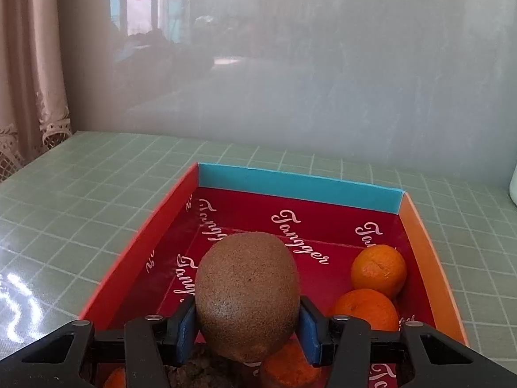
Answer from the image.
**Question:** Which side of the photo is the orange fruit at x=379, y=268 on, right or left?
[A] left
[B] right
**Answer:** B

**Question:** If the camera were level and pointing due north, would the orange fruit at x=379, y=268 be toward the west or east?
[A] west
[B] east
**Answer:** B

**Question:** Would a student be correct in claiming the camera is closer to the brown kiwi than to the orange fruit at x=379, y=268?
[A] no
[B] yes
**Answer:** B

**Question:** If a grayscale depth render shows close things white and distant things black, which would be blacker, the brown kiwi or the orange fruit at x=379, y=268?
[A] the orange fruit
[B] the brown kiwi
**Answer:** A

